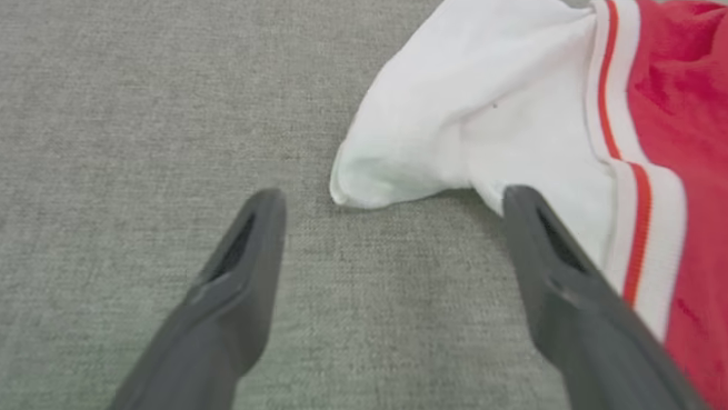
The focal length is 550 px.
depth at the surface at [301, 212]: 16.3 cm
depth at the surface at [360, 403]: 13.2 cm
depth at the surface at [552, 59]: 18.6 cm
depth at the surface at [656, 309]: 13.8 cm
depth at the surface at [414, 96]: 15.9 cm
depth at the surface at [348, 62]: 21.1 cm
